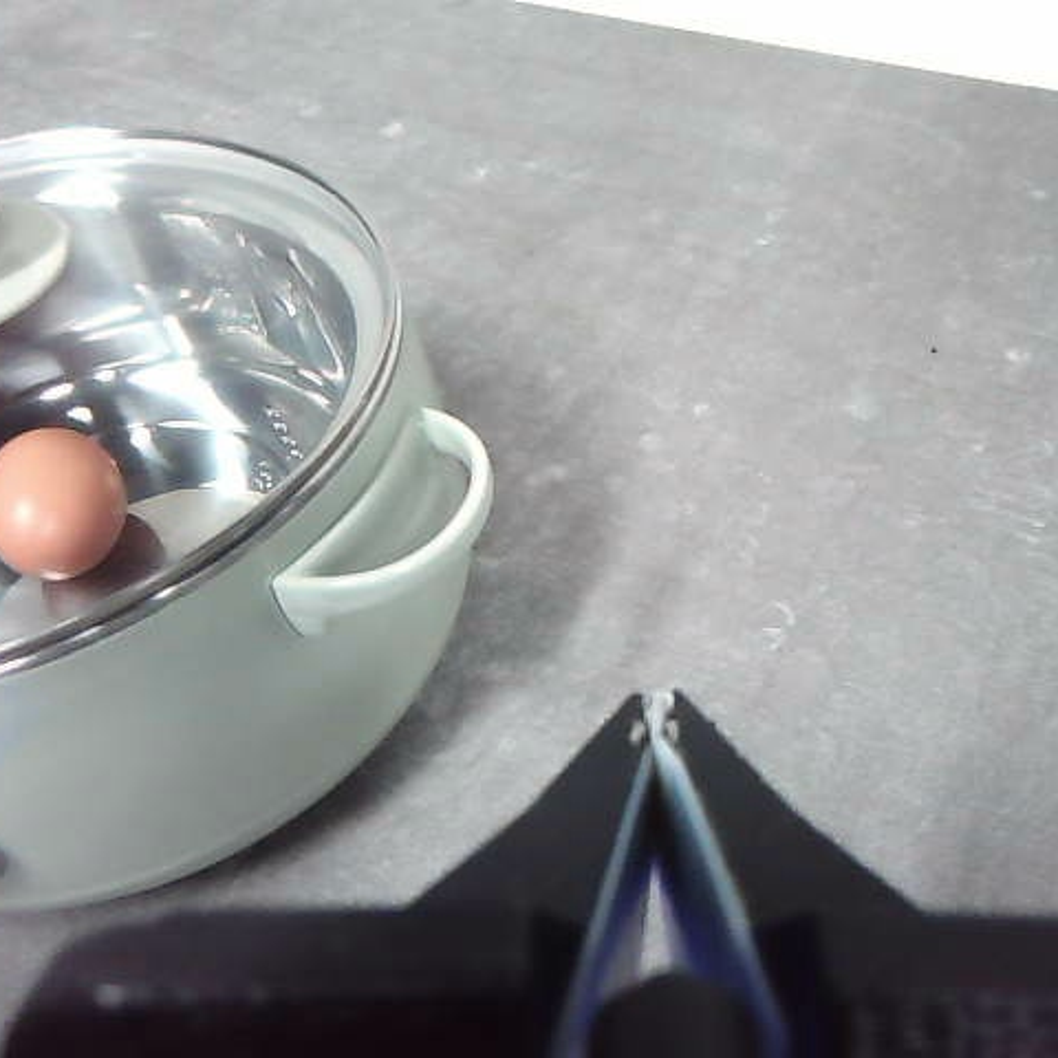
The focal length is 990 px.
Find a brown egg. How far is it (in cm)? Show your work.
Position in the image: (51, 503)
Edge pixels: (51, 428), (51, 580)
Apparent span = 580 - 428 = 152 px
Physical span ≈ 5.1 cm
Depth = focal length × physical span / apparent span = 990 × 5.1 / 152 = 33.2 cm
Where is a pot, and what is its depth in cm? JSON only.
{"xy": [201, 664], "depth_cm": 25.2}
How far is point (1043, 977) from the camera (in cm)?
5.3
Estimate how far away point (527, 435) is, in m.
0.457
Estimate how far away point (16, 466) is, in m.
0.319
